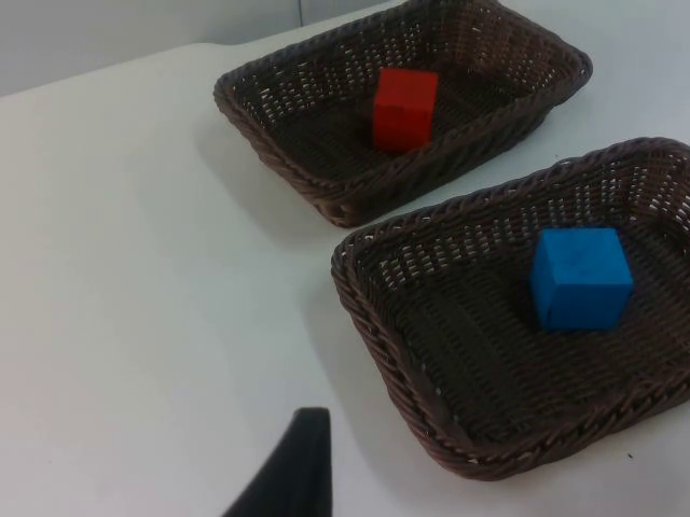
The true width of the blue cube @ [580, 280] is 2.7 inches.
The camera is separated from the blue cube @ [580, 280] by 16.6 inches.
